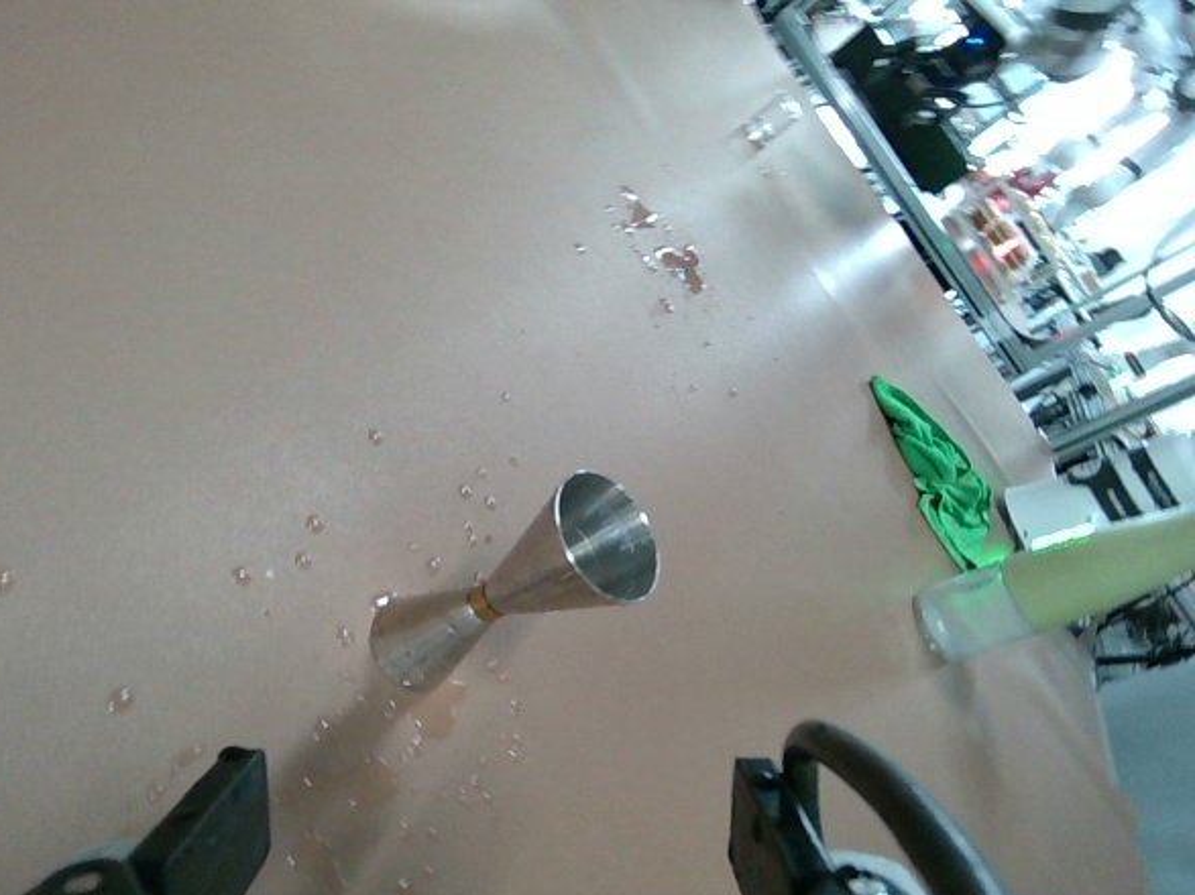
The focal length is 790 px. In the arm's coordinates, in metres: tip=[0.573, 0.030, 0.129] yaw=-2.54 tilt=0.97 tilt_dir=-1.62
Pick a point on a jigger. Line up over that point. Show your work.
Jigger: at (564, 578)
Going straight down, the gripper lands at: (237, 888)
Gap right in the picture ≈ 0.045 m
Gap up in the picture ≈ 0.081 m
Picture right, in the arm's axes = (cos(yaw), sin(yaw)) = (cos(-2.54), sin(-2.54)) = (-0.824, -0.566)
Picture up, in the arm's axes = (-sin(yaw), cos(yaw)) = (0.566, -0.824)
Move = gap right × picture right + gap up × picture up = 0.045 × (-0.824, -0.566) + 0.081 × (0.566, -0.824) = (0.009, -0.092) m
Target = tip + move = (0.573, 0.030) + (0.009, -0.092) = (0.582, -0.062) m
Length of the move = √(0.009² + (-0.092)²) = 0.092 m
Already lined up (within 0.02 m)? 0.092 ≥ 0.02, so no
